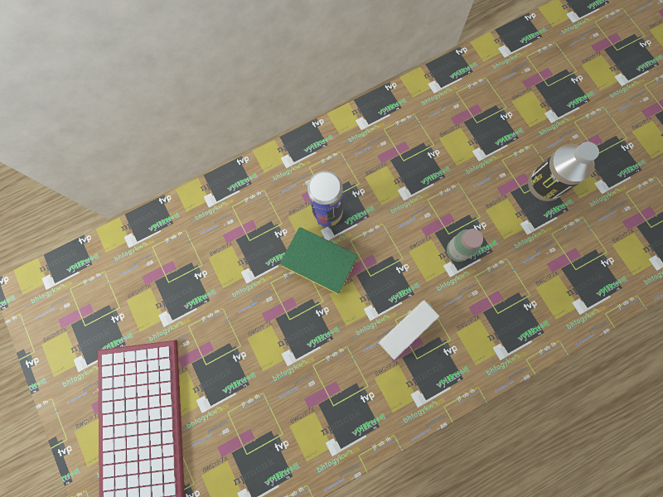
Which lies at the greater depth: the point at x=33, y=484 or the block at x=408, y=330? The point at x=33, y=484
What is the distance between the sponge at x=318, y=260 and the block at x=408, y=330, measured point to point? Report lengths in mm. Approximately 188 mm
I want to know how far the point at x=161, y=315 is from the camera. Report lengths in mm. Approximately 746 mm
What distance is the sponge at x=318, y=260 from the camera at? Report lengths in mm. Approximately 735 mm
